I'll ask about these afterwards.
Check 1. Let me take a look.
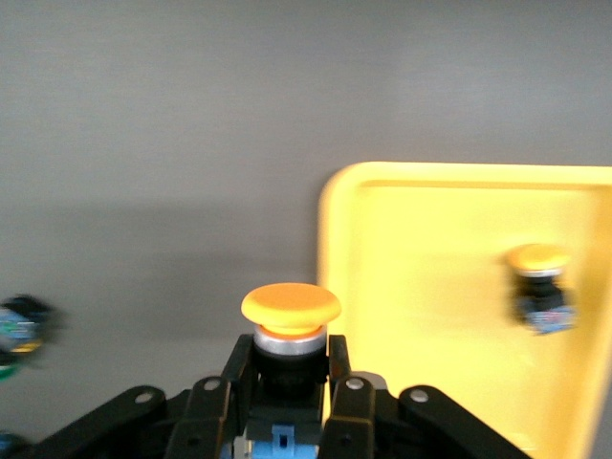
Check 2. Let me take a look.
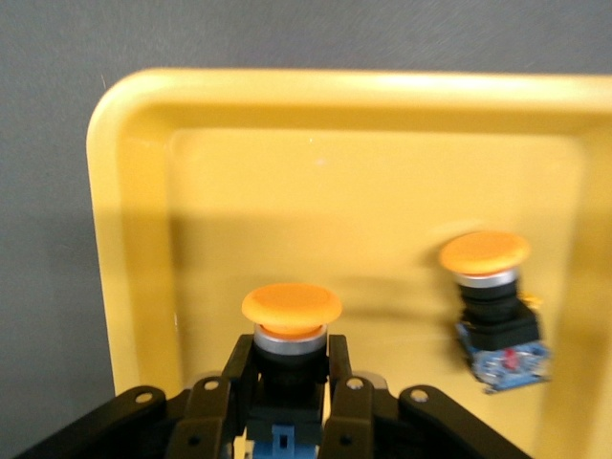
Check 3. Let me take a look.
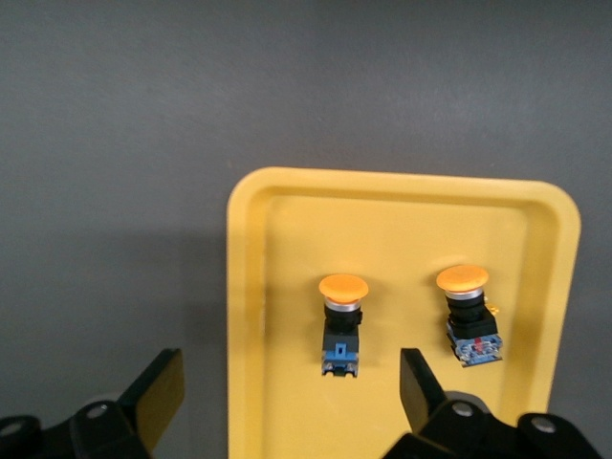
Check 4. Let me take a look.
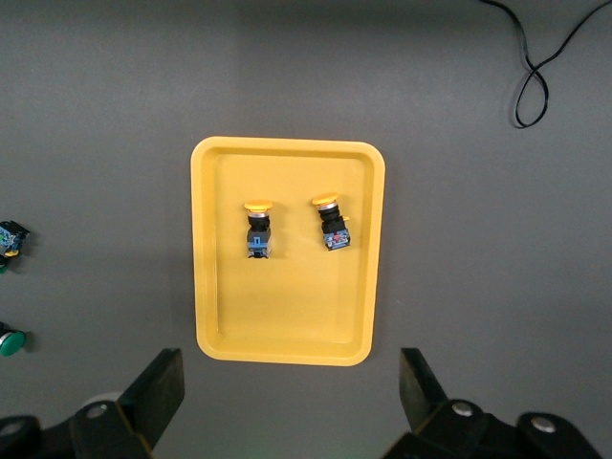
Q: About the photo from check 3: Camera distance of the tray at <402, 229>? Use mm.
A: 310mm
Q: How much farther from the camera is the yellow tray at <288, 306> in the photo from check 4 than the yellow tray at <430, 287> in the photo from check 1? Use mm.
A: 226mm
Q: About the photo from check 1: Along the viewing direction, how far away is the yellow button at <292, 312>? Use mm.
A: 138mm
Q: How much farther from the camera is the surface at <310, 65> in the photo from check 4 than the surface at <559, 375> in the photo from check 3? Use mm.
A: 177mm
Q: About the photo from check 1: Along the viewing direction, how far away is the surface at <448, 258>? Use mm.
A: 344mm
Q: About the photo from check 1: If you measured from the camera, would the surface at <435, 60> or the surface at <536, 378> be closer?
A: the surface at <435, 60>
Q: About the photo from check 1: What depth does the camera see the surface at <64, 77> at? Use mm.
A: 308mm
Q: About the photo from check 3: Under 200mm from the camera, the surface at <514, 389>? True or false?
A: false
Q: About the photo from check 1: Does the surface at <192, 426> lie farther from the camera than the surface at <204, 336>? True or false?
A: false
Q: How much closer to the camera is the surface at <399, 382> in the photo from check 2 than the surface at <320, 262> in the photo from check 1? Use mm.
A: 127mm
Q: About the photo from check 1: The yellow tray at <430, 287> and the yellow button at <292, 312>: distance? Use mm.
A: 248mm
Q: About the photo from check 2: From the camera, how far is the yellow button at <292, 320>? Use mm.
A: 135mm
